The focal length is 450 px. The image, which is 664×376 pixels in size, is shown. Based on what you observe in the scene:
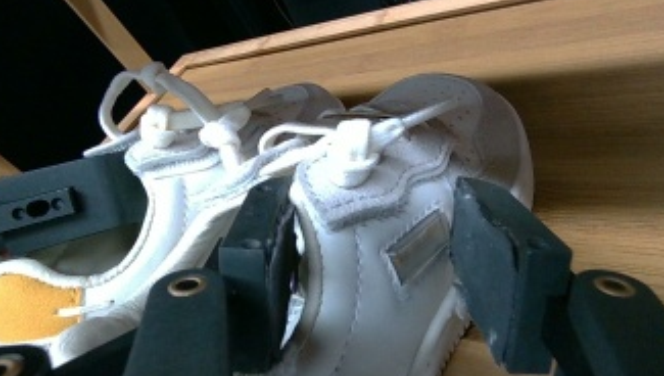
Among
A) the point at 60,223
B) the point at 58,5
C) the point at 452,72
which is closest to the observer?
the point at 60,223

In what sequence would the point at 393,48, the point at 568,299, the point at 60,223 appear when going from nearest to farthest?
the point at 568,299 < the point at 60,223 < the point at 393,48

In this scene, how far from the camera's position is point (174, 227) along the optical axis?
113 millimetres

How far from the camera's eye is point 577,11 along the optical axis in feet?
0.68

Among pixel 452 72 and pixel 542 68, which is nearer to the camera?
pixel 542 68

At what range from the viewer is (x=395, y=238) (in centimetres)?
9.2

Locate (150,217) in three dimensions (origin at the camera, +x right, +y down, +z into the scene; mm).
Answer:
(-46, 8, 114)

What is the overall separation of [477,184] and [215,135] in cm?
7.2

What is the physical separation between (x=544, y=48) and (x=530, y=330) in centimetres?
16.8

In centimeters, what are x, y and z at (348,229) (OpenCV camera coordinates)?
(0.3, 0.8, 8.8)

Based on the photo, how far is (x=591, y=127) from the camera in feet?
0.52

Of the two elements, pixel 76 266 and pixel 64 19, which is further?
pixel 64 19

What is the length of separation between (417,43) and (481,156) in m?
0.15

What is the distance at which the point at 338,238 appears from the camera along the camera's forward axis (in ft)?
0.28

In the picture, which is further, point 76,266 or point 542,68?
point 542,68

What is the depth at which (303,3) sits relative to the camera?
1532 mm

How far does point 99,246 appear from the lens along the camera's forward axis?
126mm

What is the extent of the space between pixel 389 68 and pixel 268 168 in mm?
152

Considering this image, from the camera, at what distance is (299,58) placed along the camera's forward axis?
304mm

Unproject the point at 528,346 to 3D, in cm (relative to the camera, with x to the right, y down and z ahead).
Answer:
(3.2, 2.6, 7.2)

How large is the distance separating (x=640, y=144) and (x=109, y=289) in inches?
6.45

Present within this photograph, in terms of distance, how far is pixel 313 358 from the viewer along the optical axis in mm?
82

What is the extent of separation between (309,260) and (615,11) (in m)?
0.19
